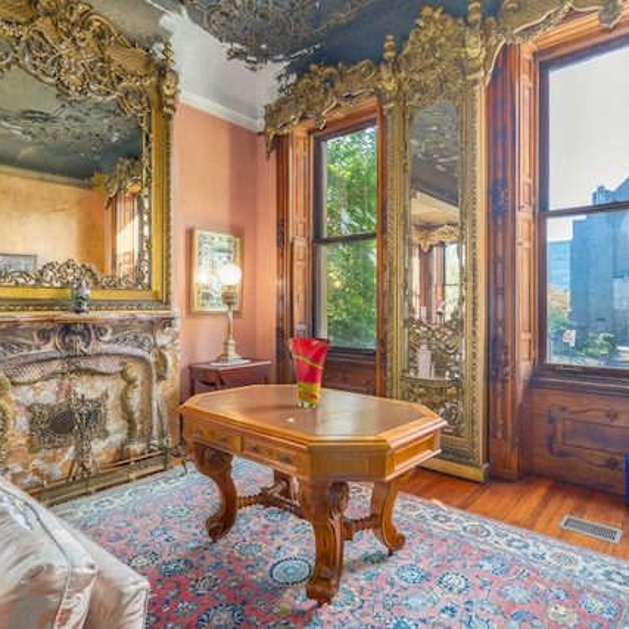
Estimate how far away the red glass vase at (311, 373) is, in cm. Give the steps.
Edges: (309, 338), (302, 407)
Physical size: about 34.8 cm
Size in the image = sqrt((309 - 302)^2 + (407 - 338)^2) = 69 px
Focal length: about 420 px
Distance from the camera = focal length * physical size / size in the image = 420 * 34.8 / 69 = 211.8 cm
